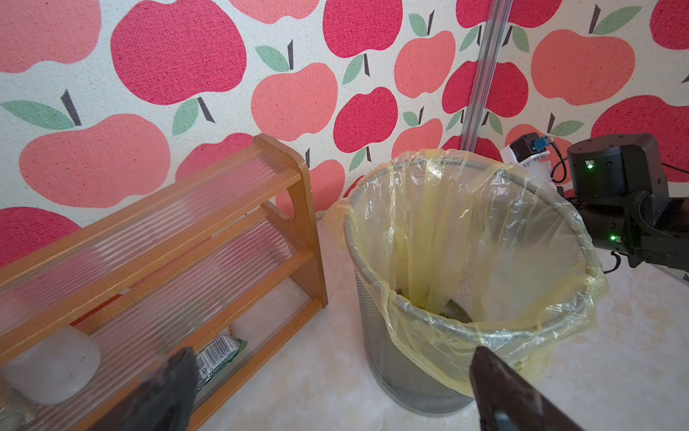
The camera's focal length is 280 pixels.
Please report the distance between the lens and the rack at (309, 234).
around 15.8 in
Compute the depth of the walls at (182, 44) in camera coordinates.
around 15.6 in
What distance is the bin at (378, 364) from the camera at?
around 16.1 in
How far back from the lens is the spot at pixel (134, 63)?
around 14.8 in
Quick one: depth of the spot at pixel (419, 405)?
around 16.0 in
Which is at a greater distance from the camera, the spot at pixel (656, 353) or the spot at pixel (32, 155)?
the spot at pixel (656, 353)
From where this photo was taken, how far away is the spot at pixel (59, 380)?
around 11.4 in
